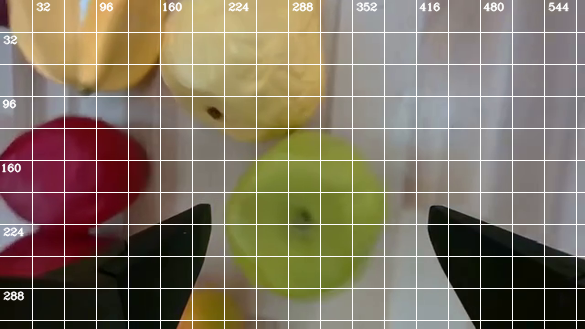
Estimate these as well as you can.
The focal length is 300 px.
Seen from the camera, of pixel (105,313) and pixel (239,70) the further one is pixel (239,70).
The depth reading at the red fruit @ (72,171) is six inches.
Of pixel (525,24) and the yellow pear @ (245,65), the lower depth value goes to the yellow pear @ (245,65).
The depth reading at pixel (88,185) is six inches.
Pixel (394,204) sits seven inches from the camera.
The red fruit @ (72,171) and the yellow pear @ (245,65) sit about four inches from each other.
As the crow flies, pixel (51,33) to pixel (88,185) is three inches.
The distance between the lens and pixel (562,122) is six inches.
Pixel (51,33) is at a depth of five inches.
